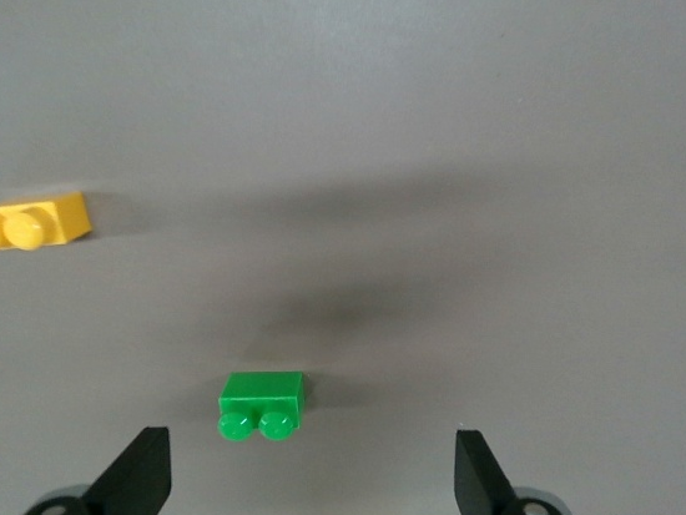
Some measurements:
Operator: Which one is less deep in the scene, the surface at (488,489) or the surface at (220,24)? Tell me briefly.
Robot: the surface at (488,489)
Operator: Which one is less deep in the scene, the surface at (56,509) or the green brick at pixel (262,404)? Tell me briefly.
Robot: the surface at (56,509)
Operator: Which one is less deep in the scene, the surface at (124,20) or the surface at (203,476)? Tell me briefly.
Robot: the surface at (124,20)
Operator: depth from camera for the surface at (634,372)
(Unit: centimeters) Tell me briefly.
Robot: Roughly 40.8 cm.
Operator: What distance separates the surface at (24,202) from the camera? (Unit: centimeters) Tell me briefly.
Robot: 36.7 cm, roughly.
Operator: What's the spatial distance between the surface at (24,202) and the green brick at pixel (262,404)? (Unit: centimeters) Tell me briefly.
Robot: ~23.9 cm
